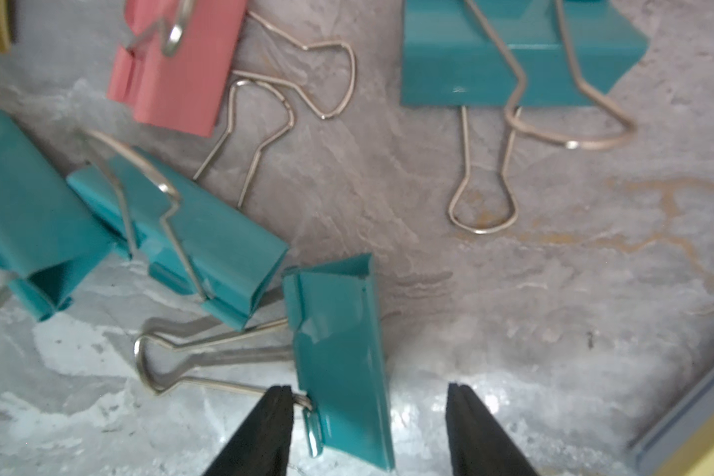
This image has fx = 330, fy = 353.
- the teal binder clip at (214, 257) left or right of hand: left
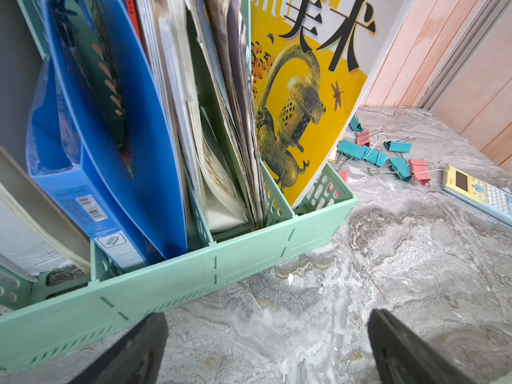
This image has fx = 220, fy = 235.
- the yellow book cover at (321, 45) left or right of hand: right
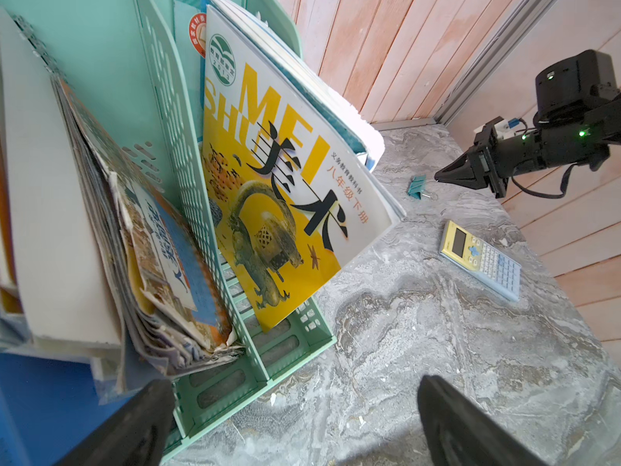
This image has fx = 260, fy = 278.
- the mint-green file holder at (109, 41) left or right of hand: left
